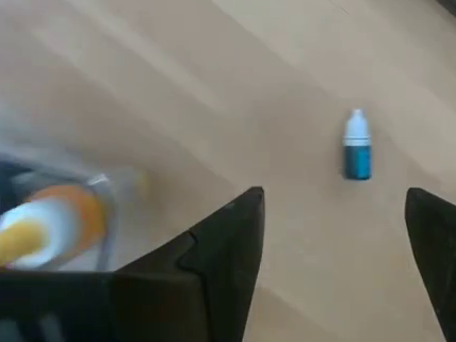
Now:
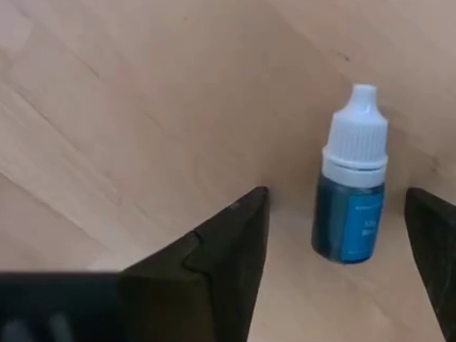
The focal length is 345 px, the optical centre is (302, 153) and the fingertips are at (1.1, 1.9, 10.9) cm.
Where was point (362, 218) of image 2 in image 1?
[364, 158]
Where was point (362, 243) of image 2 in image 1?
[366, 170]
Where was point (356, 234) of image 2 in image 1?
[362, 166]
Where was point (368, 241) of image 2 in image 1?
[368, 169]
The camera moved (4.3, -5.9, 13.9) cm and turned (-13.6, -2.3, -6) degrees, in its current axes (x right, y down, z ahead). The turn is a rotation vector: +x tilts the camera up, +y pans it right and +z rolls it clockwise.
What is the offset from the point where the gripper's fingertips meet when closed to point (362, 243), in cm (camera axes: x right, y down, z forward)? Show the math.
Match in image 1: (366, 170)
Lens distortion: small
With the camera's turn undone = (366, 170) rotated by (13.6, 2.3, 6) degrees = (384, 95)
Disparity in y = 95 - 243 = -148 px
Pixels from centre = 95 - 153 = -58 px
Depth = (focal length × move down - pixels from centre × move ahead) / disparity = (345 × (-5.9) - (-58) × 13.9) / (-148) = (-2035.5 - (-806.2)) / (-148) = -1229.3 / (-148) = 8.3 cm
Right of the camera = (x - centre x) × depth / focal length = (362 - 302) × 8.3 / 345 = 1.4 cm
Down from the camera = (y - centre y) × depth / focal length = (243 - 153) × 8.3 / 345 = 2.2 cm
From the fingertips = (right, down, depth) - fingertips = (1.4, 2.2, 8.3) - (1.1, 1.9, 10.9) = (0.3, 0.3, -2.6) cm
Is that point where the fingertips would close? maybe
